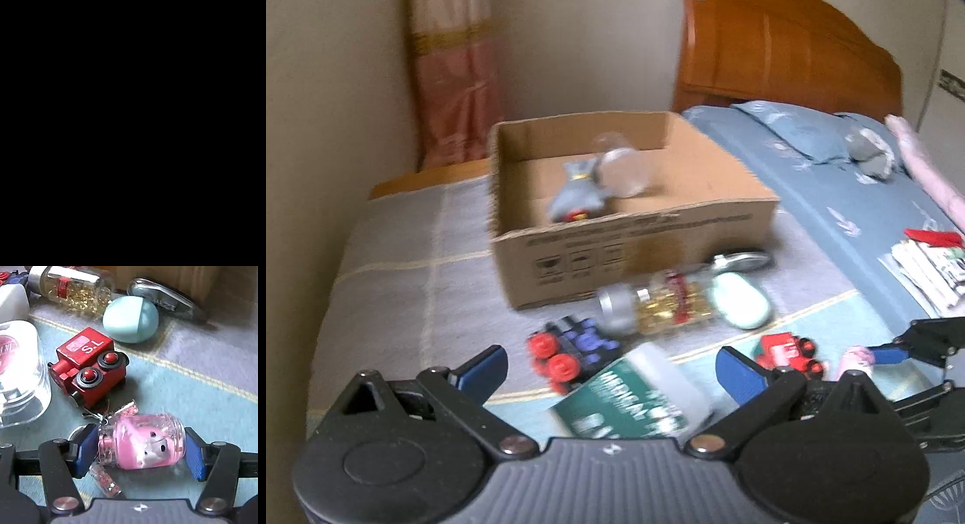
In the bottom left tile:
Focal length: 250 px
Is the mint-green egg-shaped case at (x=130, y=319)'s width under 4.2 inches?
yes
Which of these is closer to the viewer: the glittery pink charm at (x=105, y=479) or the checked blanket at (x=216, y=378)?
the glittery pink charm
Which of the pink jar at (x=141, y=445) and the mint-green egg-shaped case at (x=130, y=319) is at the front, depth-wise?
the pink jar
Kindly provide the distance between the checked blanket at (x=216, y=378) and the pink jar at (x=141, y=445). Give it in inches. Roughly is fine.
4 inches
